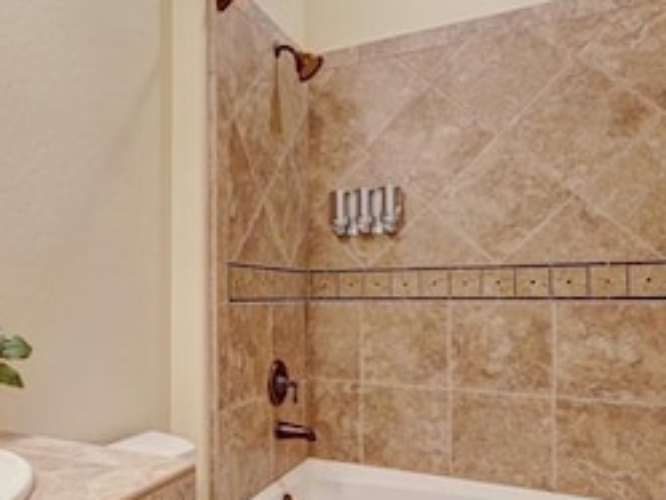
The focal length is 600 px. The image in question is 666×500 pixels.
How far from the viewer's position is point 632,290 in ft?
6.92

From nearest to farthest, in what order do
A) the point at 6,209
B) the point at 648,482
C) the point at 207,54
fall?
the point at 6,209, the point at 207,54, the point at 648,482

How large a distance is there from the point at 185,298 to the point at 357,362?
851mm

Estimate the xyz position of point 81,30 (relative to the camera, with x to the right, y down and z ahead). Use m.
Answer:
(-0.63, -0.53, 1.40)

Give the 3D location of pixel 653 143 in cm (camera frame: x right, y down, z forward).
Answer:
(90, -30, 212)

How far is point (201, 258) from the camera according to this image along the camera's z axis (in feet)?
5.51

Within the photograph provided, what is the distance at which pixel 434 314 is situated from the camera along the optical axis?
2.25 metres

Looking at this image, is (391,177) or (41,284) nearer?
(41,284)

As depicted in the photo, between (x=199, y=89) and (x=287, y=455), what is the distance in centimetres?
129

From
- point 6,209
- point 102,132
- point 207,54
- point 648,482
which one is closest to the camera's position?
point 6,209

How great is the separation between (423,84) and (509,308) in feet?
2.75

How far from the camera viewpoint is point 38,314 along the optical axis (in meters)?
1.22

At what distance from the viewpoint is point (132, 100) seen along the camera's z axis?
157cm

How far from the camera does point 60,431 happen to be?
4.06ft

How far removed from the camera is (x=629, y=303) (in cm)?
210

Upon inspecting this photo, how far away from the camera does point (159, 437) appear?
149 centimetres

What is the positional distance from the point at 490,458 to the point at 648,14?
1468mm

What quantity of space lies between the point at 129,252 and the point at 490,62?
1406 mm

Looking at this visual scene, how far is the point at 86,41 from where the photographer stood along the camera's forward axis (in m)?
1.42

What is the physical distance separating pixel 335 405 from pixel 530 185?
1.02m

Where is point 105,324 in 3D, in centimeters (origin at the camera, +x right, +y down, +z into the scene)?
(-59, 19, 142)

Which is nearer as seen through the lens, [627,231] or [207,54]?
[207,54]

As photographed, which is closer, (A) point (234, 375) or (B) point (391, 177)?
(A) point (234, 375)
